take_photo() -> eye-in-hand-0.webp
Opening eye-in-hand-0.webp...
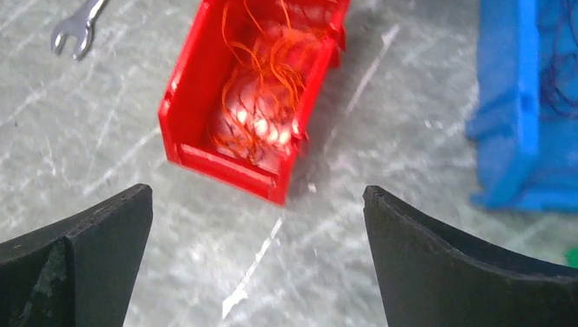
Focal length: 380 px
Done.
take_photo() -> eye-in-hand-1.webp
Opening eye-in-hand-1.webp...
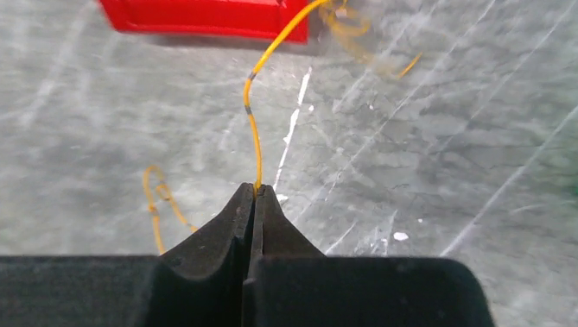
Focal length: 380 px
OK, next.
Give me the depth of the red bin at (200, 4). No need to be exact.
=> 20cm
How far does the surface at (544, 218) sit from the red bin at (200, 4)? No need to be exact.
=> 23cm
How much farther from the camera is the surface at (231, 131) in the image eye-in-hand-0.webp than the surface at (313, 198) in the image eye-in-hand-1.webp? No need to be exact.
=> 13cm
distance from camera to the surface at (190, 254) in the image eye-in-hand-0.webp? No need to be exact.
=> 37cm
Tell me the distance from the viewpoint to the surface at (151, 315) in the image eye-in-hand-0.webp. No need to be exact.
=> 38cm
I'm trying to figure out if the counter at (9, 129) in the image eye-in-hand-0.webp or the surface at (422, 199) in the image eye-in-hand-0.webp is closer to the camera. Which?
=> the surface at (422, 199) in the image eye-in-hand-0.webp
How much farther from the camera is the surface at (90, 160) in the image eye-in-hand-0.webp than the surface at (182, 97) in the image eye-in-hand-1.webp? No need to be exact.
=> 15cm
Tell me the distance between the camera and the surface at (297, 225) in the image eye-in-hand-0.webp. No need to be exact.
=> 36cm
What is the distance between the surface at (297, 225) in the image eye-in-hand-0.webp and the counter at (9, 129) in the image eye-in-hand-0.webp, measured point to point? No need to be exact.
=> 35cm
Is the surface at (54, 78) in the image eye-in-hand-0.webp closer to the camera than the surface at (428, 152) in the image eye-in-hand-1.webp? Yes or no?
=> no
